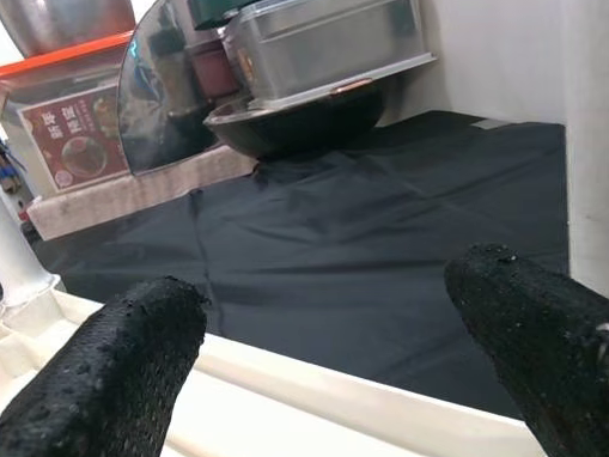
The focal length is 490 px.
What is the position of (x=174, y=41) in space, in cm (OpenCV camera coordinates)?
(-28.3, -40.7, 107.4)

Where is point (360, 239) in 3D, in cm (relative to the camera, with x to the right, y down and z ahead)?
(5.0, 1.0, 43.4)

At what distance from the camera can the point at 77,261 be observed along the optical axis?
0.608m

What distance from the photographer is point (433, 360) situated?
262mm

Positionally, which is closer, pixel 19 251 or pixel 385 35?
pixel 19 251

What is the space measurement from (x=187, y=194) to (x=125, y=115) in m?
0.371

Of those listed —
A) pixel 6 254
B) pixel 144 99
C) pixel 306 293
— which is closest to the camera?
pixel 306 293

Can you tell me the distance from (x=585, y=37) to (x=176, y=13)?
1109mm

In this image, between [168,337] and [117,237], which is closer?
[168,337]

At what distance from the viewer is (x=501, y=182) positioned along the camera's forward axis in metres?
0.463

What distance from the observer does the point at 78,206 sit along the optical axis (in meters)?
1.055

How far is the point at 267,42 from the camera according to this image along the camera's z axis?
738 mm

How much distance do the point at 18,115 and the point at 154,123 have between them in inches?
10.79

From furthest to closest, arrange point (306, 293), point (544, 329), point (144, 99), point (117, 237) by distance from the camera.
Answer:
point (144, 99) → point (117, 237) → point (306, 293) → point (544, 329)

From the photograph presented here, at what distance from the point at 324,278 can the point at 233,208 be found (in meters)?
0.272

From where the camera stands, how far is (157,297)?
0.291ft

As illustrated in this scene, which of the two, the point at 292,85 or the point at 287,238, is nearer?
the point at 287,238

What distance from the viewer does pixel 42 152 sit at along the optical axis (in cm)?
104.5

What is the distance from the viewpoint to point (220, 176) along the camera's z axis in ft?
3.610

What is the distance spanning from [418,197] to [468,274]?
0.401 metres

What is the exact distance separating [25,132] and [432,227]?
957mm

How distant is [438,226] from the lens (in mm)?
413

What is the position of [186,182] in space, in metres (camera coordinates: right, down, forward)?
(-0.261, -0.101, 1.087)
